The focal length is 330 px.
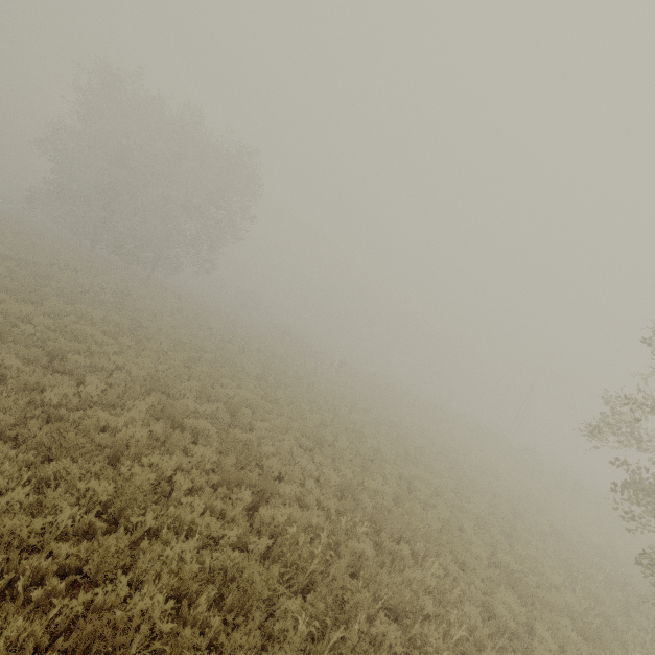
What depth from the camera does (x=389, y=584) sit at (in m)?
6.64

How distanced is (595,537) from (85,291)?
97.9 feet

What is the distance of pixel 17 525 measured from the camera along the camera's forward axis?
434cm

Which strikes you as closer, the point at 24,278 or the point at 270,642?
the point at 270,642

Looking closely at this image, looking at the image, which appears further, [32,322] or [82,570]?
[32,322]

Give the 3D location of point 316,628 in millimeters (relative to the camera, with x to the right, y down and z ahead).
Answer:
(-180, 4722, 5239)

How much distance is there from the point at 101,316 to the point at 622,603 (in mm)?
22510

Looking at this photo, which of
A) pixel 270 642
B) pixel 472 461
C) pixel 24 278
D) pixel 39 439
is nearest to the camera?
pixel 270 642

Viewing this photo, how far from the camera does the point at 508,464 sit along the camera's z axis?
87.2ft

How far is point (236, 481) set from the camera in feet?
25.4

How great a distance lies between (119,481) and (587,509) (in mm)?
32623

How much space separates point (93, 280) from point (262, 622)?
2280 cm

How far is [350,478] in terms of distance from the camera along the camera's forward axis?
10858 millimetres

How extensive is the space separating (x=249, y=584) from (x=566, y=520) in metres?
21.8

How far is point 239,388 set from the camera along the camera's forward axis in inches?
607

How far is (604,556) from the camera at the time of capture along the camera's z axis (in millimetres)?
15097

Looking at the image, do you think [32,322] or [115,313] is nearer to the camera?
[32,322]

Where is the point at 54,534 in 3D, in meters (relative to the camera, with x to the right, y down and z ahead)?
(-3.88, 2.95, 4.77)

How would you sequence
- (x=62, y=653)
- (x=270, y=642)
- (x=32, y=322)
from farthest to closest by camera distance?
1. (x=32, y=322)
2. (x=270, y=642)
3. (x=62, y=653)

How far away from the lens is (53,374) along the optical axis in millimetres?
8598

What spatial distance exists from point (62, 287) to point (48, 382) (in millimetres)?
12726
